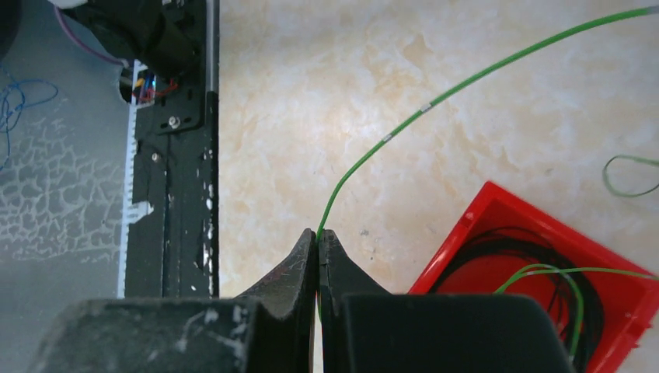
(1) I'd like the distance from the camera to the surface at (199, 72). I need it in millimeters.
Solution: 425mm
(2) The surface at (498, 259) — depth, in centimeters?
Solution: 29.1cm
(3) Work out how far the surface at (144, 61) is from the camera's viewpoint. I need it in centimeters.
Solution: 38.5cm
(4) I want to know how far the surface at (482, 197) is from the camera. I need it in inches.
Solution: 9.2in
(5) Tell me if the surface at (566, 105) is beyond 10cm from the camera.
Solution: yes
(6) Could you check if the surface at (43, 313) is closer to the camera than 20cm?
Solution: no
